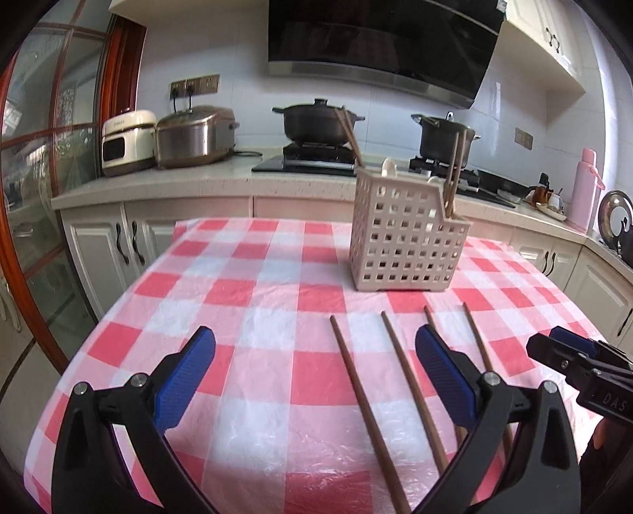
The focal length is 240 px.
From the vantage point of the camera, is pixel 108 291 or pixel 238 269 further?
pixel 108 291

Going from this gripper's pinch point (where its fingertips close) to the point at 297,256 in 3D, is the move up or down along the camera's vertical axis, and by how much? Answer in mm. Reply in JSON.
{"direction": "up", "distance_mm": 42}

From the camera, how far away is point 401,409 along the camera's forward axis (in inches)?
6.44

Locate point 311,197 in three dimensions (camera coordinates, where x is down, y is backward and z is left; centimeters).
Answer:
(-13.0, -49.8, 0.9)

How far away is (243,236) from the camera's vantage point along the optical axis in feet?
1.457

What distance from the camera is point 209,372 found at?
0.605 ft

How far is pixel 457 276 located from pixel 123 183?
32.65 inches

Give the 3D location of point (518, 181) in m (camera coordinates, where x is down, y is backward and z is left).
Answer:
(-0.474, -1.030, -1.216)

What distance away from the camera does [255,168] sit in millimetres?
538

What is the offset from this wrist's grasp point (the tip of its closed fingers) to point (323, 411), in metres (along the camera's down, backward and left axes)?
(0.082, -0.033, -0.006)

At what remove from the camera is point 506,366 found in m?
0.190

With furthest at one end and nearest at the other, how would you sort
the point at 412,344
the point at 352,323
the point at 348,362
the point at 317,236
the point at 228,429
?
1. the point at 317,236
2. the point at 352,323
3. the point at 412,344
4. the point at 348,362
5. the point at 228,429

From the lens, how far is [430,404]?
0.165 m

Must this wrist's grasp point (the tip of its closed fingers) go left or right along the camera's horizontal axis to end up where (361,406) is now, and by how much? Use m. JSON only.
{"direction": "right", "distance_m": 0.037}

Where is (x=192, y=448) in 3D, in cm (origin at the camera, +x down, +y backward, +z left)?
(13.4, -11.9, 8.8)

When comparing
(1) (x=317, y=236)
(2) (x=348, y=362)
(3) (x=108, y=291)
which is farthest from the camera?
(3) (x=108, y=291)

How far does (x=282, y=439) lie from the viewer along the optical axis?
140mm

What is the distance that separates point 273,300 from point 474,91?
3.879 feet

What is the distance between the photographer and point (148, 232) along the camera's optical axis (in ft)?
1.791

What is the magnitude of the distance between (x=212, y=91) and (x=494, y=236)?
1224 millimetres

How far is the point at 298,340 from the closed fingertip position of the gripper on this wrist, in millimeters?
111

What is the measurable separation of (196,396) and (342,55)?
1.057 m

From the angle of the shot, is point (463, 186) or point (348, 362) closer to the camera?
point (348, 362)

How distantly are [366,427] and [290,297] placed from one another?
0.178m

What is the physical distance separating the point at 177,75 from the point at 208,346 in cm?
128.7

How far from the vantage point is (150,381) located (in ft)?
0.211

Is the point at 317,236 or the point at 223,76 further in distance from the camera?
the point at 223,76
